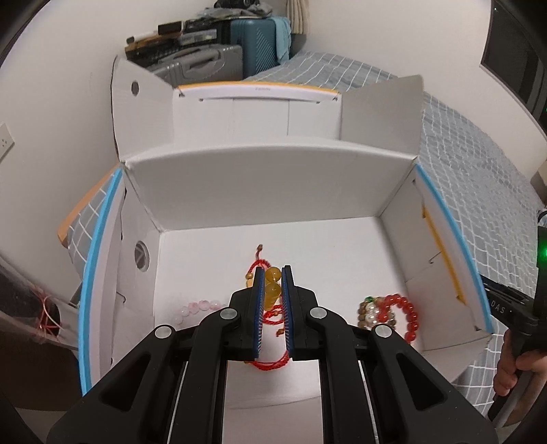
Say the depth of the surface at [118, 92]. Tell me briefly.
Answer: It's about 13.6 cm away.
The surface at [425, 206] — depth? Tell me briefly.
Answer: That's 20.4 cm.
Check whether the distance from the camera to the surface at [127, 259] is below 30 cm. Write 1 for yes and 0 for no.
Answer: 1
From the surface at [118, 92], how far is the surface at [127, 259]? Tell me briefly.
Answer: The distance is about 16.9 cm.
